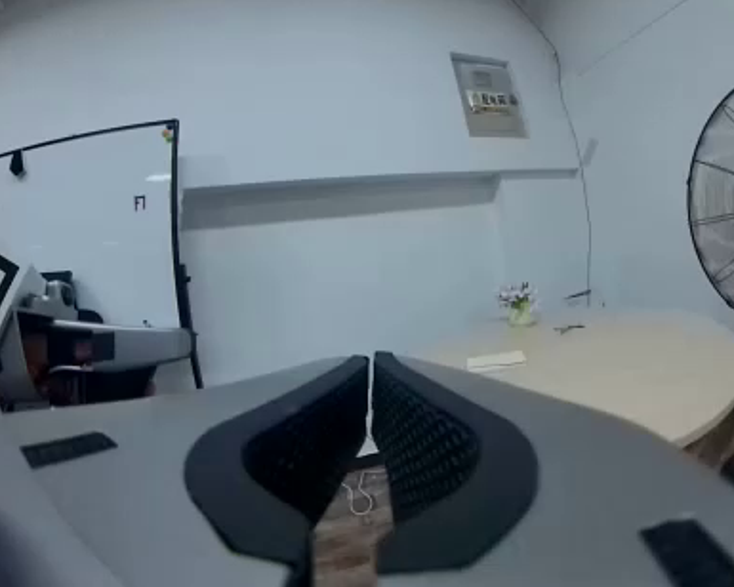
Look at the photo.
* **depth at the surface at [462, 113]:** 1.29 meters
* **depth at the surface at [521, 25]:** 1.34 meters
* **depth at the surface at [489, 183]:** 1.52 meters
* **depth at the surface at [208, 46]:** 0.97 meters
